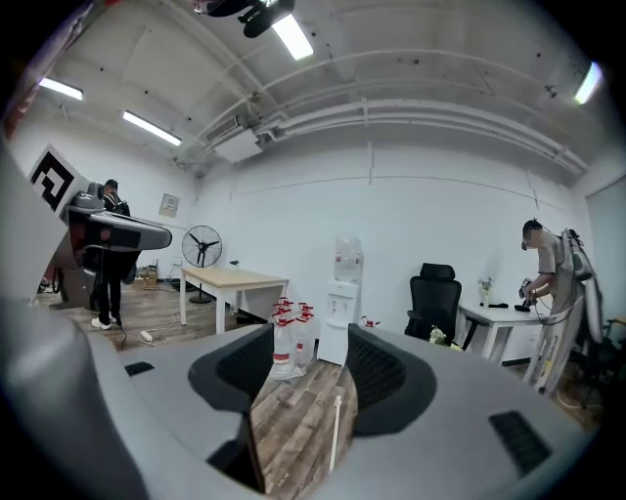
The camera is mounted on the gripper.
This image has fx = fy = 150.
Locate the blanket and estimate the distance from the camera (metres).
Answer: no blanket visible
What distance is the standing fan from the camera at?
Answer: 2.27 m
